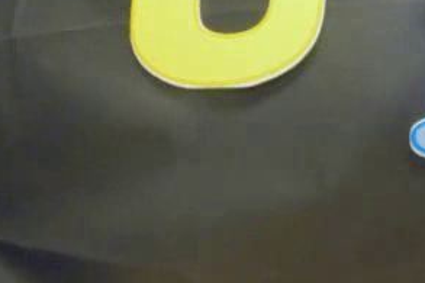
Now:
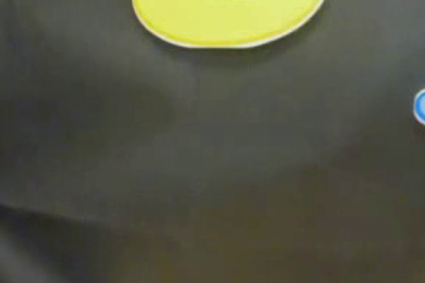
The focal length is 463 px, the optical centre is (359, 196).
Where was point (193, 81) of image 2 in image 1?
[195, 121]
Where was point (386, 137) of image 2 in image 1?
[385, 168]
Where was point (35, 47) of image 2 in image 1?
[38, 88]
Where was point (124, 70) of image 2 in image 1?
[126, 111]
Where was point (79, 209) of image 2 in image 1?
[89, 246]
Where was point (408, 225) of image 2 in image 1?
[410, 252]
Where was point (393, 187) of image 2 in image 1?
[394, 217]
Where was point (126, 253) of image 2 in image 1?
out of view
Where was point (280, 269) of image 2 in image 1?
out of view
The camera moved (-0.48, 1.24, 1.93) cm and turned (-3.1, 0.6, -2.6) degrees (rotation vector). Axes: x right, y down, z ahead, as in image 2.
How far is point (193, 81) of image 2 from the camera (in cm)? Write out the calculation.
In image 1: (195, 121)
Lens distortion: too large to triangulate
Depth by eye ≈ 55.5 cm
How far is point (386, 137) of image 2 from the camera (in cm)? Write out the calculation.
In image 1: (385, 168)
Lens distortion: too large to triangulate
Depth by eye ≈ 56.8 cm
